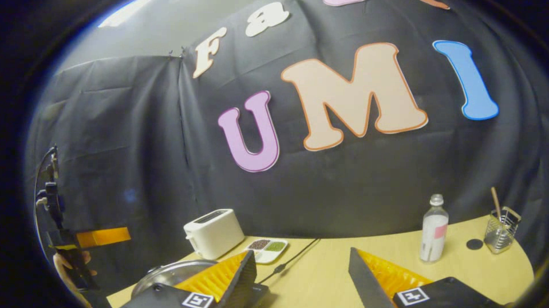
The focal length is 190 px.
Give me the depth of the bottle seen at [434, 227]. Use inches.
Roughly 9.8 inches
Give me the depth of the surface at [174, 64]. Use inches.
Roughly 37.8 inches
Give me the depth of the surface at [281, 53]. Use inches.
Roughly 22.7 inches
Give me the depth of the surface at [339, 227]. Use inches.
Roughly 21.5 inches
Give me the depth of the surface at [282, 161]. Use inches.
Roughly 25.0 inches
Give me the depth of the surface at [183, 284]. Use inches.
Roughly 2.9 inches
